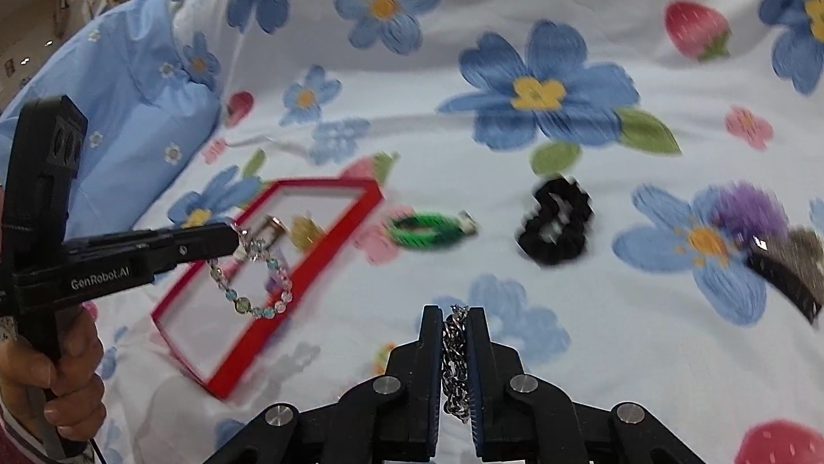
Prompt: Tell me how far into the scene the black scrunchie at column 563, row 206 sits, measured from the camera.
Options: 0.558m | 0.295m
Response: 0.295m

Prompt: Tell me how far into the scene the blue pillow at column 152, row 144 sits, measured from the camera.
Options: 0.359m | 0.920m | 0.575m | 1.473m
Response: 0.575m

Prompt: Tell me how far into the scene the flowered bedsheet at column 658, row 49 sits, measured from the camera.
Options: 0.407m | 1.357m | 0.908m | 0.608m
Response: 0.407m

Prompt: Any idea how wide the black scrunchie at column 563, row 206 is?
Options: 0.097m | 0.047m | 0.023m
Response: 0.047m

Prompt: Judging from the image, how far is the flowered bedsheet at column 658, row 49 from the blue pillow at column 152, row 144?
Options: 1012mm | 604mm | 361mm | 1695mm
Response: 1012mm

